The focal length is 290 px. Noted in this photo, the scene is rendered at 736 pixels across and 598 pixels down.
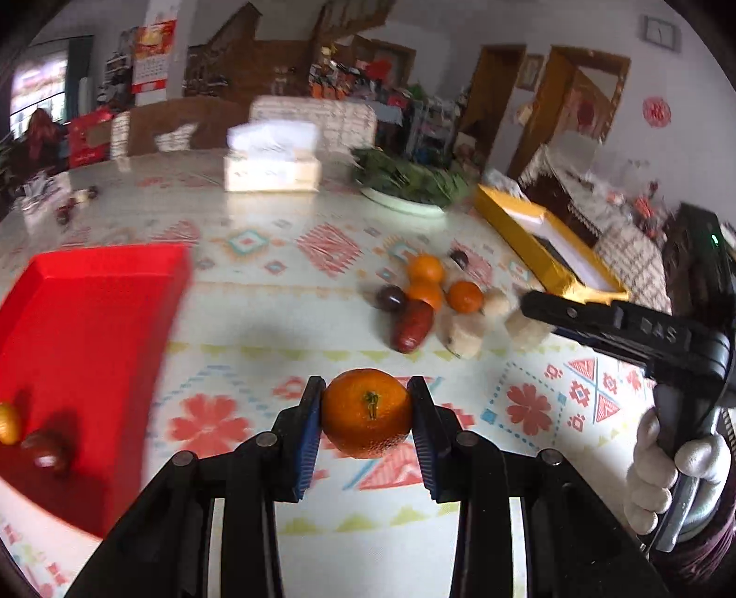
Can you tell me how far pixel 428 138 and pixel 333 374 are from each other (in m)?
4.094

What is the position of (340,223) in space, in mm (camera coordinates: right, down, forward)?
(-36, -99, 362)

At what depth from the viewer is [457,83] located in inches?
126.12

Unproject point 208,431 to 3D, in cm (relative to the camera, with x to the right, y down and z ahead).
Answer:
(-9.8, 8.0, 14.2)

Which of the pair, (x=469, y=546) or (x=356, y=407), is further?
(x=356, y=407)

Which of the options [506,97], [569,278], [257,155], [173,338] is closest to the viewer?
[173,338]

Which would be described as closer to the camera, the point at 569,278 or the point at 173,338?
the point at 173,338

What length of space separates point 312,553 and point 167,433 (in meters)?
0.112

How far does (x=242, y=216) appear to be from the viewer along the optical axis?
331mm

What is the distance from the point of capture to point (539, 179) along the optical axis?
1509 mm

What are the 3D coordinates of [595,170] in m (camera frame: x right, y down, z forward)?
(1.196, -0.694, 1.042)

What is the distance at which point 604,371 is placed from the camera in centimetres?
26.2

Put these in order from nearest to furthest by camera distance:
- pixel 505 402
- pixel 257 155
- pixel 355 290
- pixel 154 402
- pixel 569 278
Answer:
pixel 154 402, pixel 505 402, pixel 355 290, pixel 569 278, pixel 257 155

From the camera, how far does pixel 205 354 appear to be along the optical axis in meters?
0.181

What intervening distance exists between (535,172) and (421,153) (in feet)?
7.859

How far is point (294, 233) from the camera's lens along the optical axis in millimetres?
321

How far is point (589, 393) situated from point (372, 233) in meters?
0.325

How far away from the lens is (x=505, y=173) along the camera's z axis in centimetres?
252.1

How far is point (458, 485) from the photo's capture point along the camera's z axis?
6.4 centimetres

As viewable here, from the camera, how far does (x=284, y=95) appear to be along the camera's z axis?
258.7 cm

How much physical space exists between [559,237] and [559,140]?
4.838ft

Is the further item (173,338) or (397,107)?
(397,107)

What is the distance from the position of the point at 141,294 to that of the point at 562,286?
1.619 ft
